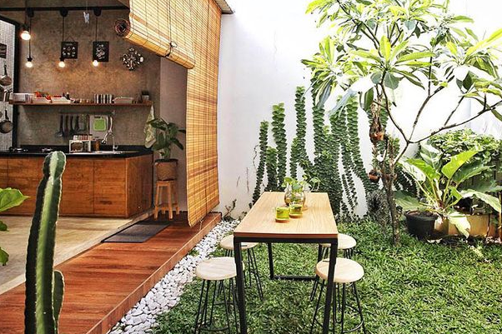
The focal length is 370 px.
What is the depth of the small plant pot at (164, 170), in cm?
504.7
